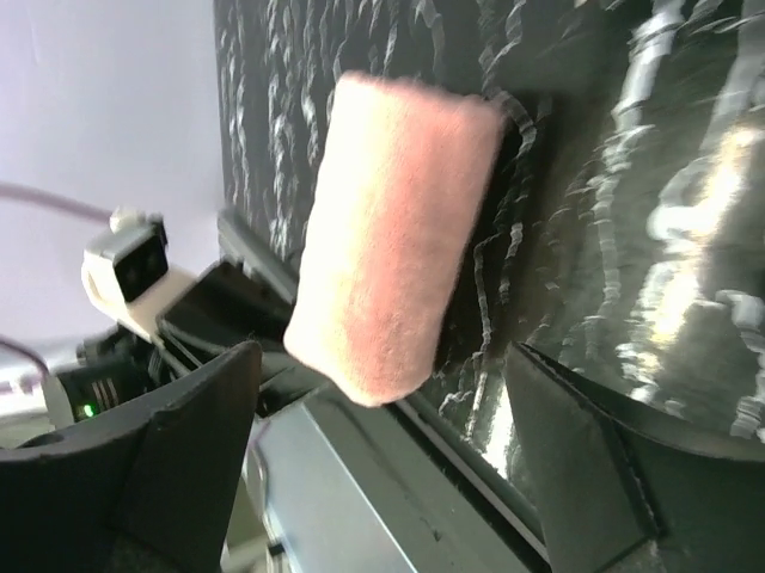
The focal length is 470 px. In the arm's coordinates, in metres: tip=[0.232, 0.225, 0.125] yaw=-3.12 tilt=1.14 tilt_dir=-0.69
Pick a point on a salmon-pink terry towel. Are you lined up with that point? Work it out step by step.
Salmon-pink terry towel: at (410, 152)
Spot straight below the gripper: (605, 301)
Error right in the image ≈ -0.057 m
Error up in the image ≈ 0.065 m
Image right, in the arm's axes = (cos(yaw), sin(yaw)) = (cos(-3.12), sin(-3.12)) = (-1.000, -0.022)
Image up, in the arm's axes = (-sin(yaw), cos(yaw)) = (0.022, -1.000)
Move = error right × image right + error up × image up = -0.057 × (-1.000, -0.022) + 0.065 × (0.022, -1.000) = (0.058, -0.064) m
Target = tip + move = (0.232, 0.225) + (0.058, -0.064) = (0.290, 0.161) m
Distance to move = √(0.058² + (-0.064)²) = 0.086 m
Lined up (within 0.02 m)? 0.086 ≥ 0.02, so no
